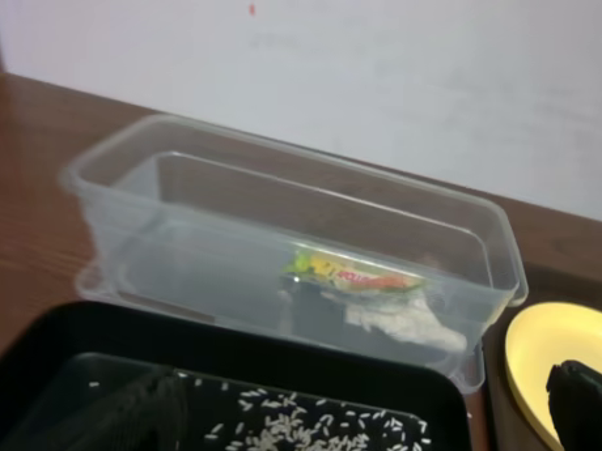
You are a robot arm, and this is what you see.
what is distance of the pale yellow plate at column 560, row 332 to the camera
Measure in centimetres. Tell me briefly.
Somewhere near 39.8 centimetres.
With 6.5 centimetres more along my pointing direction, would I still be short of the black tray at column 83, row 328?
yes
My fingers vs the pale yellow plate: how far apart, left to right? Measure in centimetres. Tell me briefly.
Maybe 18.5 centimetres right.
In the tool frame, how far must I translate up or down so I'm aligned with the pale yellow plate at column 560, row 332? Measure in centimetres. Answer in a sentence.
It's 18.5 centimetres down in the gripper's frame.
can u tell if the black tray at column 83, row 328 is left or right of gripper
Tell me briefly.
Should be left.
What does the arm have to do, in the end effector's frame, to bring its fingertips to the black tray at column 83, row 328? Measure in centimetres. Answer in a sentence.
Go 17.9 centimetres left, 9.9 centimetres down and 14.4 centimetres forward.
